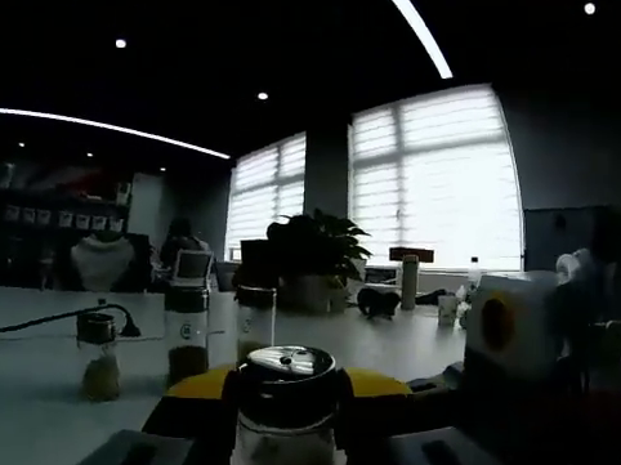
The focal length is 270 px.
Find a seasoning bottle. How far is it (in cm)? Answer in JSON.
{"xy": [257, 302], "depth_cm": 35.8}
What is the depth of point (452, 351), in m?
0.45
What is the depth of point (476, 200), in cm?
186.6
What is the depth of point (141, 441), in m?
0.05
